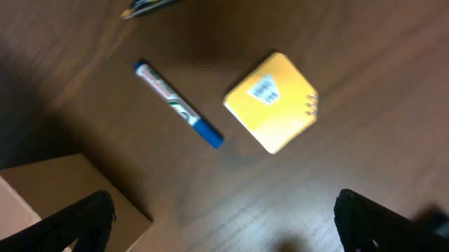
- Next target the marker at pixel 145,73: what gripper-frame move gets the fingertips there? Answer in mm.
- left by 90 mm, up by 16 mm, forward by 192 mm
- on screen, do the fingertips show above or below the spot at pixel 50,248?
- above
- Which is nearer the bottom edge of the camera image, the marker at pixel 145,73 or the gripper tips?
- the gripper tips
